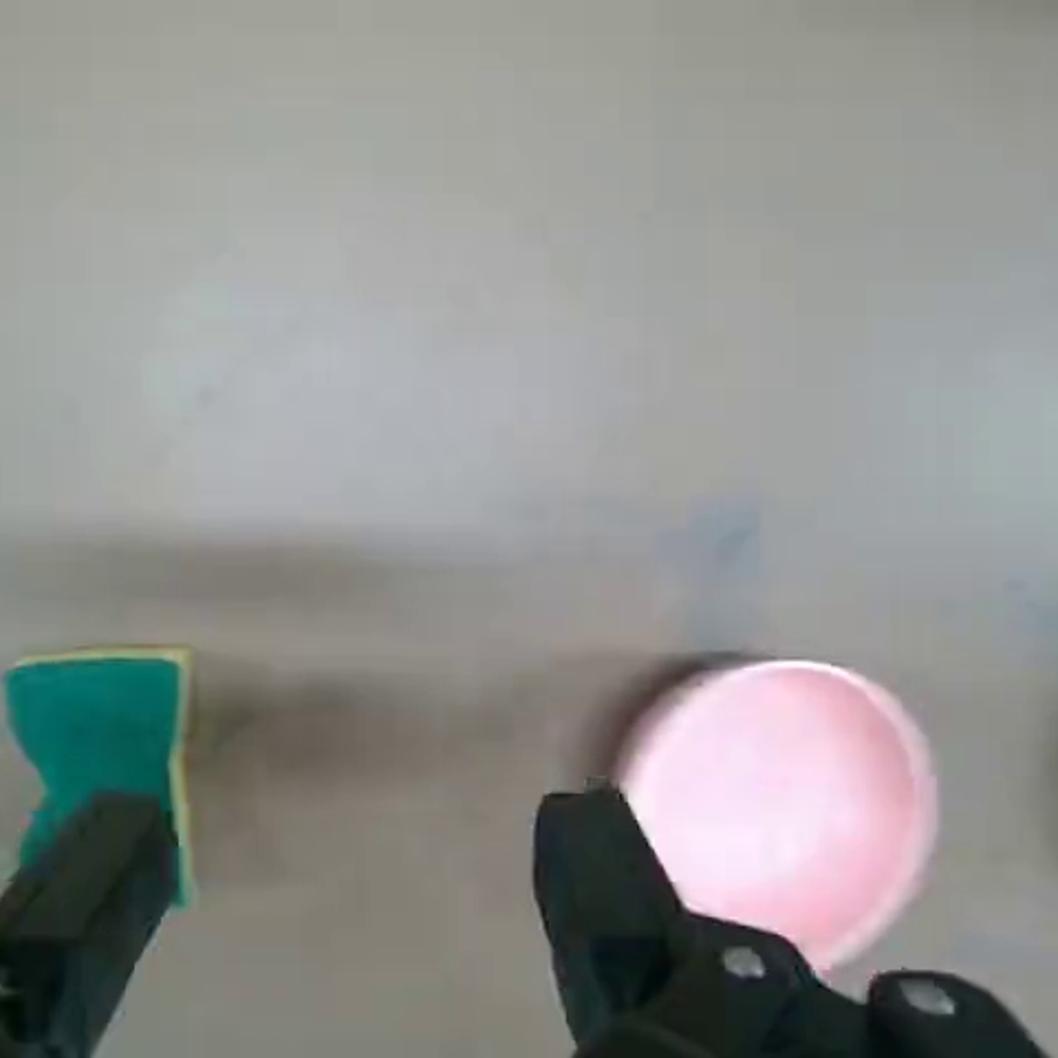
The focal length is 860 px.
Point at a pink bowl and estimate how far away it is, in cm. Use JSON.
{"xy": [776, 781], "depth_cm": 39.3}
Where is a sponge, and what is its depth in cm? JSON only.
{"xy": [95, 715], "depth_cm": 35.0}
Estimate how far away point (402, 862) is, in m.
0.387
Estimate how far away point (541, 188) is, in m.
0.368
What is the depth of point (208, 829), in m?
0.374
